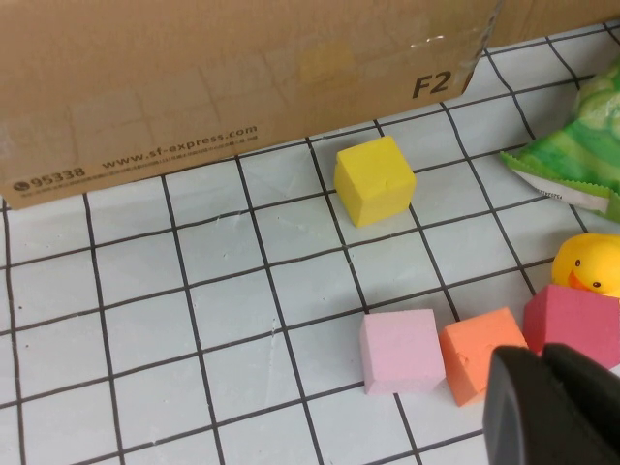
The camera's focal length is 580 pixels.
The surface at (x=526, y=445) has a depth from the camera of 80 millimetres.
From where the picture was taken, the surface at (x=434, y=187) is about 390 millimetres away.
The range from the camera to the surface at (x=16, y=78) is 273 millimetres.
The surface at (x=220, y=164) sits 393 millimetres from the camera.
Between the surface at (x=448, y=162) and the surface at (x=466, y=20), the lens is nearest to the surface at (x=466, y=20).
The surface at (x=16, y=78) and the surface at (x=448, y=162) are 264 millimetres apart.
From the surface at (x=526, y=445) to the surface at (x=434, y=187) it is 321 millimetres.
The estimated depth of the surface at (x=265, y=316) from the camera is 346 millimetres.
